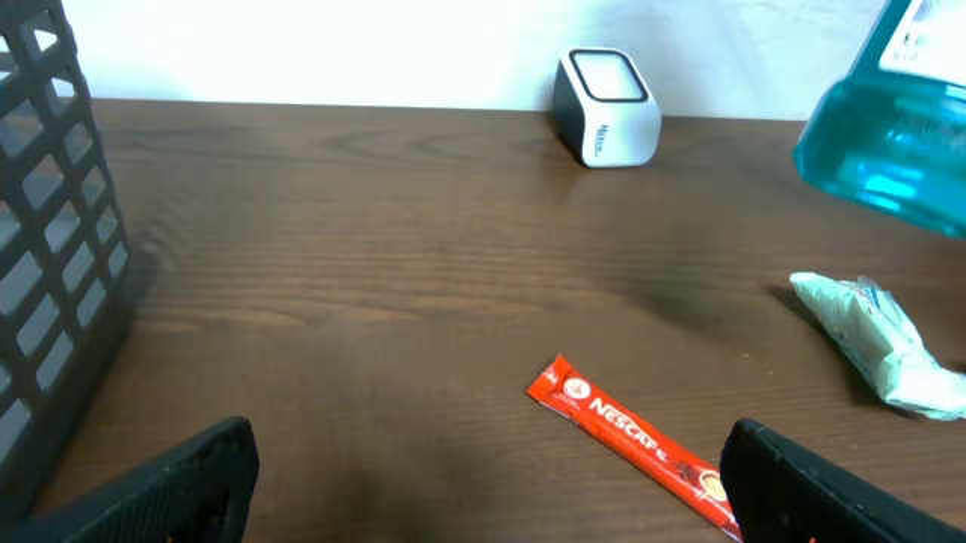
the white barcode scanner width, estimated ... 11.6 centimeters
